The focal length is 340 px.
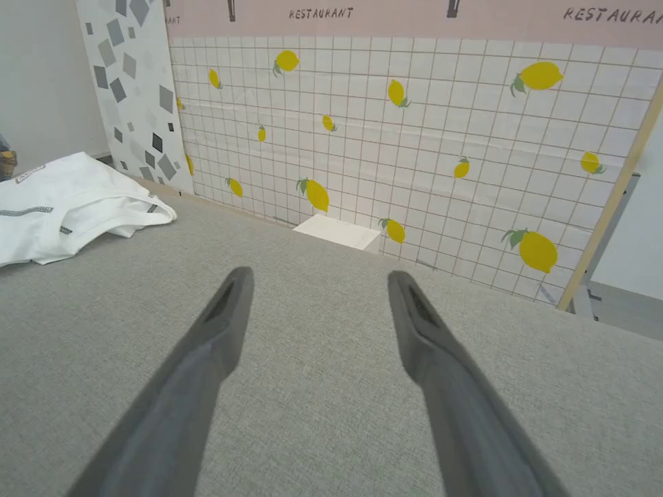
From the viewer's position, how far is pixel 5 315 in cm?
30.4

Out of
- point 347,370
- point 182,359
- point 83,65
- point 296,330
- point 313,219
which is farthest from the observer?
point 83,65

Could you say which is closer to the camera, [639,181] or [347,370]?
[347,370]

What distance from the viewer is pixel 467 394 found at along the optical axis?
2.82 inches

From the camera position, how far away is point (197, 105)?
111.5 cm

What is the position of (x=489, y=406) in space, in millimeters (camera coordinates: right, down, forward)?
(31, 31, 68)

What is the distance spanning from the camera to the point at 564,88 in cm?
66.0

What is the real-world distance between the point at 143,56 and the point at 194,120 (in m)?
0.290

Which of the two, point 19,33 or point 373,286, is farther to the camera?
point 19,33

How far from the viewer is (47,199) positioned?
0.381 m

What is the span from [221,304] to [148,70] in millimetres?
1379

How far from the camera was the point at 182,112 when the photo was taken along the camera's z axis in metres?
1.161

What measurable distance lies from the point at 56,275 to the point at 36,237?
49 mm

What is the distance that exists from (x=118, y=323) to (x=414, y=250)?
0.789 m

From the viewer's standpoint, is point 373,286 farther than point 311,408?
Yes

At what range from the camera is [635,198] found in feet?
2.694

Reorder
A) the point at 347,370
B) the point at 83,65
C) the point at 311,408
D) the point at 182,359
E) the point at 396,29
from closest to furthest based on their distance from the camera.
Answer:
the point at 182,359 → the point at 311,408 → the point at 347,370 → the point at 396,29 → the point at 83,65

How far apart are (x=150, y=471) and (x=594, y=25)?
2.801 ft

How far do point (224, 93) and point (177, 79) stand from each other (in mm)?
214

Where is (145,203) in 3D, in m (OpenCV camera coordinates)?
(-0.266, -0.063, 0.466)

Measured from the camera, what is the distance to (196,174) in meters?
1.265

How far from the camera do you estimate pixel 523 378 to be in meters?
0.276

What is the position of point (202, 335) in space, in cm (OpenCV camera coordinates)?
(-3.1, 2.1, 8.0)
